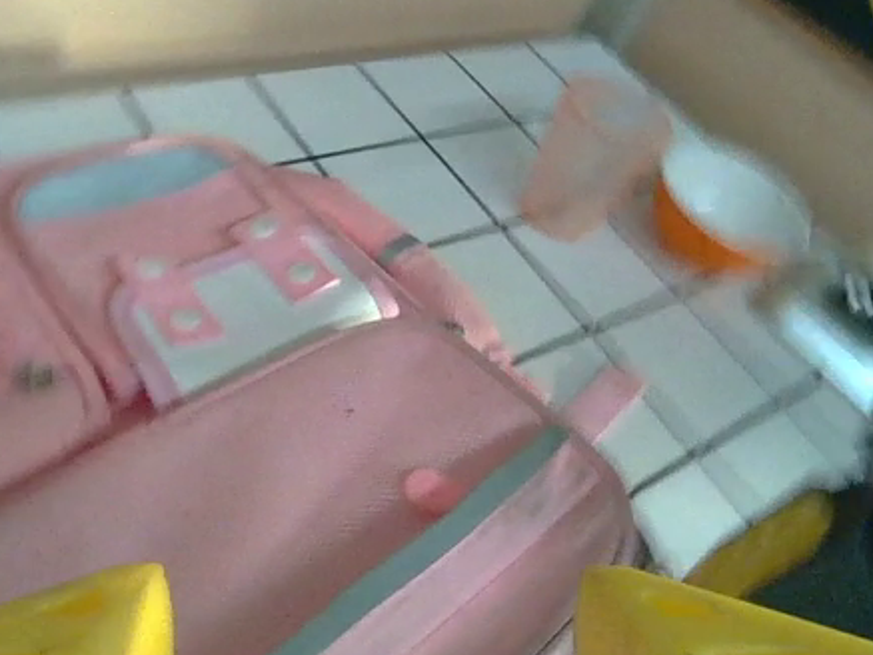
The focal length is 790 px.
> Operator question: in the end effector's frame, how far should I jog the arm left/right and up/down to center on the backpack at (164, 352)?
left 8.0cm and down 8.1cm
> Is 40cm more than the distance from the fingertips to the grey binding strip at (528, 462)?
yes
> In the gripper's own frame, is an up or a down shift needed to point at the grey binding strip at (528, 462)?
down
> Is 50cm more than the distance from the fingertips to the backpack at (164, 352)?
yes
